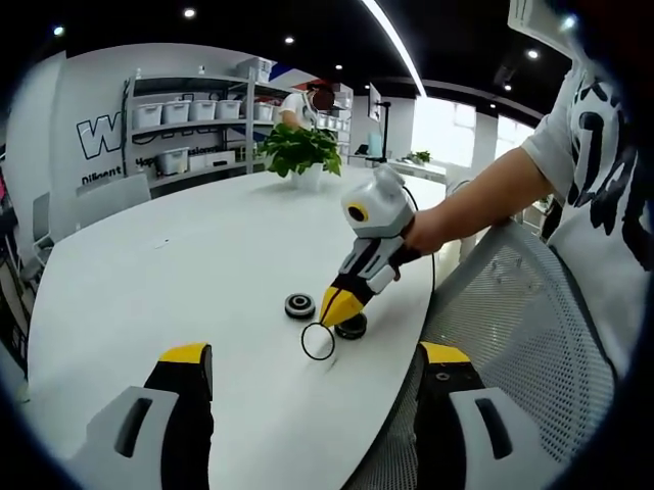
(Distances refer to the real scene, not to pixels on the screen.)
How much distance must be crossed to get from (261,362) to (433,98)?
6.19 m

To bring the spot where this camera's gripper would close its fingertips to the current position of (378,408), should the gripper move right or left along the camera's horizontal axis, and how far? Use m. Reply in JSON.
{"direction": "right", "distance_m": 0.055}

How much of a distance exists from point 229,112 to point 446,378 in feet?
8.75

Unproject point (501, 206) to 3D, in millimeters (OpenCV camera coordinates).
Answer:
(251, -59, 223)

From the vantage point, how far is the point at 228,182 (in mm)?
1101

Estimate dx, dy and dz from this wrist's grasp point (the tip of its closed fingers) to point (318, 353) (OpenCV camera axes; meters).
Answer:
(-0.009, 0.070, 0.125)

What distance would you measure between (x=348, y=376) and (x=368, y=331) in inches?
3.03

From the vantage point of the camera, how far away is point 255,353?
233 mm

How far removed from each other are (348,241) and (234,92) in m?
3.08

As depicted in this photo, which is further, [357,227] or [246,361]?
[357,227]

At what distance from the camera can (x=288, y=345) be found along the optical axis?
249 mm

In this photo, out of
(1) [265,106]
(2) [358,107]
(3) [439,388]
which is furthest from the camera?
(2) [358,107]

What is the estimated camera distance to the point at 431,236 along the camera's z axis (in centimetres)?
26.0

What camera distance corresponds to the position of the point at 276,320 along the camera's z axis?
28.5 centimetres

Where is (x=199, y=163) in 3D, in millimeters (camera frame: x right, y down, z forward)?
(-1452, -997, 2114)

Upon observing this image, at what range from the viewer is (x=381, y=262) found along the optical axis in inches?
9.11

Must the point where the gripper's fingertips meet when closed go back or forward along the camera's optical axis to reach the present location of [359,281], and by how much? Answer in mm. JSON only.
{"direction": "forward", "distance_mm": 121}

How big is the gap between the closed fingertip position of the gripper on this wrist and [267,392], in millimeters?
136

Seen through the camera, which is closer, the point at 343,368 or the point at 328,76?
the point at 343,368

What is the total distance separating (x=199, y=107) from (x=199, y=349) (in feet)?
7.98

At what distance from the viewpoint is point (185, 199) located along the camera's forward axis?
805 millimetres

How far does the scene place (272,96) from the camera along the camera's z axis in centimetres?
273.0

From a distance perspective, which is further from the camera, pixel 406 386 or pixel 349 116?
pixel 349 116

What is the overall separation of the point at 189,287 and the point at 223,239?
7.41 inches

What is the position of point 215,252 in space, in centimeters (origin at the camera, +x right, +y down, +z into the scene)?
(-23.5, 1.0, 43.0)

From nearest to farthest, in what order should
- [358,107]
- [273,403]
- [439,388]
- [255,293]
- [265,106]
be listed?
[439,388] < [273,403] < [255,293] < [265,106] < [358,107]

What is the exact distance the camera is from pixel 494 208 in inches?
9.08
